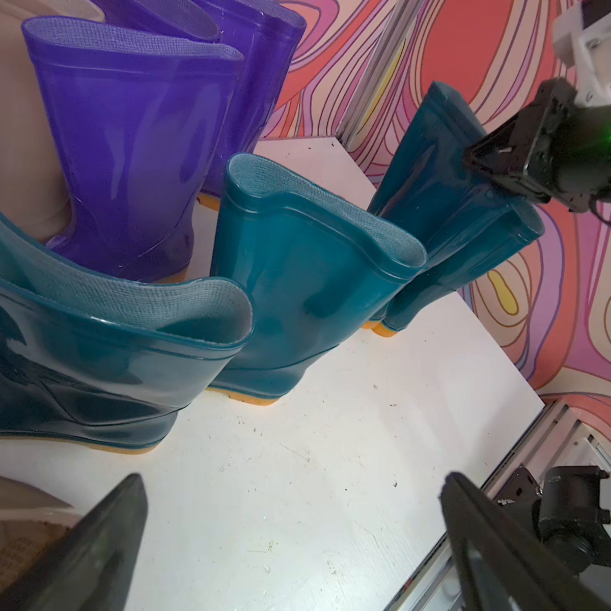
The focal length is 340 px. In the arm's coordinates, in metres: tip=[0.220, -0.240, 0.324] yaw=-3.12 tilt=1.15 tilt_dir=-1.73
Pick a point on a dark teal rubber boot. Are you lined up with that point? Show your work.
Dark teal rubber boot: at (320, 261)
Going straight down, the gripper lands at: (169, 552)
Offset right in the picture ≈ 0.053 m
Offset up in the picture ≈ 0.165 m
Picture right, in the arm's axes = (cos(yaw), sin(yaw)) = (cos(-3.12), sin(-3.12)) = (-1.000, -0.022)
Picture up, in the arm's axes = (-sin(yaw), cos(yaw)) = (0.022, -1.000)
Move = offset right * picture right + offset up * picture up = 0.053 * (-1.000, -0.022) + 0.165 * (0.022, -1.000) = (-0.049, -0.166) m
Goal = tip + move = (0.220, -0.240) + (-0.049, -0.166) = (0.171, -0.406) m
Distance to move = sqrt((-0.049)^2 + (-0.166)^2) = 0.173 m
Lined up (within 0.02 m)? 0.173 >= 0.02, so no
